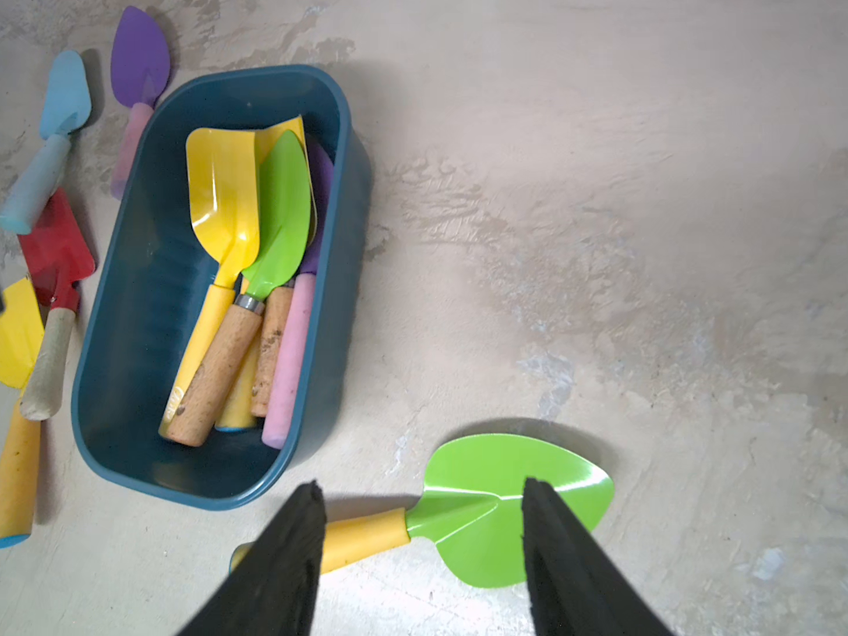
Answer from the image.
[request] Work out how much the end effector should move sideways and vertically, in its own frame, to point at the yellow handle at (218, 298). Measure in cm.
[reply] To center the yellow handle at (218, 298) on the tool axis, the gripper moves 14.3 cm left and 4.5 cm down.
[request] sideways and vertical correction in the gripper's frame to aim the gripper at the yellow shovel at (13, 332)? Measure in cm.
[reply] Aligning the claw with the yellow shovel at (13, 332) in the gripper's own frame takes 36.4 cm left and 10.5 cm down.
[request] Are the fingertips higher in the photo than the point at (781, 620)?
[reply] Yes.
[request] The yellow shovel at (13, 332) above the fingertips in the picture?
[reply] Yes.
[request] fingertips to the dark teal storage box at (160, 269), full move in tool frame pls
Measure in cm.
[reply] The gripper should go 19.2 cm left, 3.2 cm down and 19.9 cm forward.
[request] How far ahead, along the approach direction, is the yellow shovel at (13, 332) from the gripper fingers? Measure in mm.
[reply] The yellow shovel at (13, 332) is 230 mm ahead.
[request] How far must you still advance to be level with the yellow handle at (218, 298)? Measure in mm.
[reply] About 181 mm along the axis.
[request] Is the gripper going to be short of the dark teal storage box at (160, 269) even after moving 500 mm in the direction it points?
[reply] No.
